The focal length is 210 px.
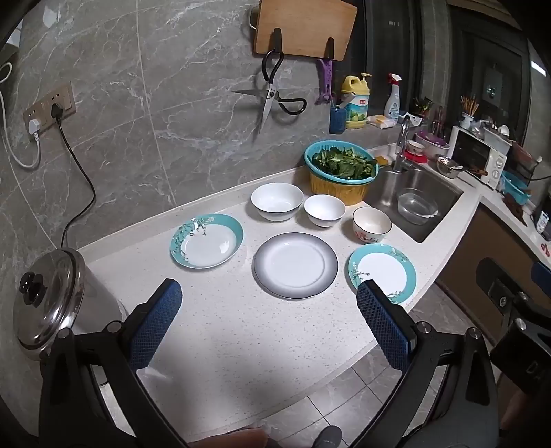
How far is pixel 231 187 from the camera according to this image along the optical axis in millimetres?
627

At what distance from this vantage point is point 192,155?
1.659ft

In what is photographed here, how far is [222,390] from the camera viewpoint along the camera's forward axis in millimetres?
332

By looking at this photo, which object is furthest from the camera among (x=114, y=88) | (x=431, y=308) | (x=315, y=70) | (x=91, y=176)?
(x=431, y=308)

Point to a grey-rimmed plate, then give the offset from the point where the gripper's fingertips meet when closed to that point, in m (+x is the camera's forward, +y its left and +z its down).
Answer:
(295,264), offset (0.419, -0.065, 0.066)

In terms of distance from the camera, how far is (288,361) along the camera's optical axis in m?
0.380

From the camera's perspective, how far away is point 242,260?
1.900ft

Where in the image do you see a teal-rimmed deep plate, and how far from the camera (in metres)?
(206,245), 0.604 metres

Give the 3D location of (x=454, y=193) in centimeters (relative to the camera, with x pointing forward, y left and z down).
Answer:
(79.4, -93.9, -16.7)

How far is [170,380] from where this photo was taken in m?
0.335

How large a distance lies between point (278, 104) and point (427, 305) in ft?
5.596

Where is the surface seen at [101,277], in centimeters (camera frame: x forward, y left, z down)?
(51.5, 54.3, 16.6)

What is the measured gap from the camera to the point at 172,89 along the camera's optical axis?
14.75 inches

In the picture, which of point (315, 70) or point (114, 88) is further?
point (315, 70)

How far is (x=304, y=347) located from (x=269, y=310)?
118mm

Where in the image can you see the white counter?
[220,338]

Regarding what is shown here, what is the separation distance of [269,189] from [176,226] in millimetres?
316

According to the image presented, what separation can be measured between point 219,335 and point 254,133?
20.33 inches

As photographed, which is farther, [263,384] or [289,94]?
[289,94]

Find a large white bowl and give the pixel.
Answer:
(277, 201)

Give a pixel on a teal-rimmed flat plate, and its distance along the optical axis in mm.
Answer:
(382,272), 499 mm

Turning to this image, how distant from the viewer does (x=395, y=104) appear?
2.643ft

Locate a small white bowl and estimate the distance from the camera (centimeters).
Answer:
(324, 210), 63.7 centimeters
